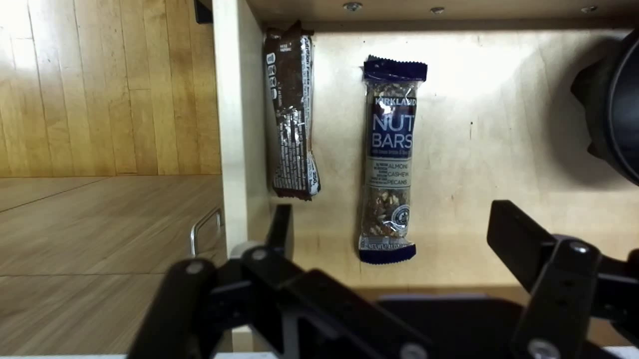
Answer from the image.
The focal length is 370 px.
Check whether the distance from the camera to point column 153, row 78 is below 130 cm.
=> Yes
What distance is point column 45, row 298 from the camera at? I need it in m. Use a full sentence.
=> The camera sees point column 45, row 298 at a depth of 0.314 m.
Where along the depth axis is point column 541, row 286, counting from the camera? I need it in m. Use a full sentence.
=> In this image, the depth of point column 541, row 286 is roughly 0.091 m.
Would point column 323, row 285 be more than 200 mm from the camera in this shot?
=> No
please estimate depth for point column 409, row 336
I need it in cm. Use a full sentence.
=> The estimated depth of point column 409, row 336 from the camera is 7.3 cm.
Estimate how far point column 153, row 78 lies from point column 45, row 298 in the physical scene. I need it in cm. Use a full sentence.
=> In the real scene, point column 45, row 298 and point column 153, row 78 are separated by 81.0 cm, point to point.
